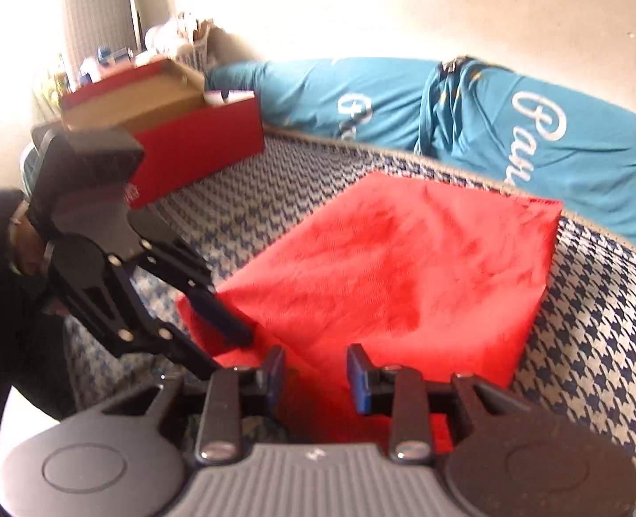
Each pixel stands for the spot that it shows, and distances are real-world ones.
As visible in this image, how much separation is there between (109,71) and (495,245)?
3.248 ft

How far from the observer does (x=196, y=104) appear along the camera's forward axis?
66.6cm

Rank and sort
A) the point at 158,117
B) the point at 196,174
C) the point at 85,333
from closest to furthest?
the point at 85,333
the point at 196,174
the point at 158,117

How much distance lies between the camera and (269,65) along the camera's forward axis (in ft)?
2.204

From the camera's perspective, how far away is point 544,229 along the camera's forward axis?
0.809 ft

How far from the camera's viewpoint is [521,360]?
8.14 inches

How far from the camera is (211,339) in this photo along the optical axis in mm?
243

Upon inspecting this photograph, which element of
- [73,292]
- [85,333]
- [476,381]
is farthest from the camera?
[85,333]

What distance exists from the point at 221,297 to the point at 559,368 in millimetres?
275

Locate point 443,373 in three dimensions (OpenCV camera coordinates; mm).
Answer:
(83, 75, 196)

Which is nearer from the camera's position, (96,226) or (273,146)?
(96,226)

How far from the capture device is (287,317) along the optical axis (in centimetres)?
26.0

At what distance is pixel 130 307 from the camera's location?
17.9 centimetres

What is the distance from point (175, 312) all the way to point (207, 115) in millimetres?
350

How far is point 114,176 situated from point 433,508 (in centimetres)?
25.8

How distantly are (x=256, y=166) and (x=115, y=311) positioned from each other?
0.424 metres

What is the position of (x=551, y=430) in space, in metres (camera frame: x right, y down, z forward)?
(0.051, 0.036, 0.050)

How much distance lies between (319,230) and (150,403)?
0.260 metres

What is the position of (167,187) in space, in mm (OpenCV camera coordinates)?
(-248, -121, 498)

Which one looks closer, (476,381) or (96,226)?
(476,381)

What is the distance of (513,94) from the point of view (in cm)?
34.1

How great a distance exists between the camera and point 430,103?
425 mm

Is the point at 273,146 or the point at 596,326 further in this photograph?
the point at 273,146
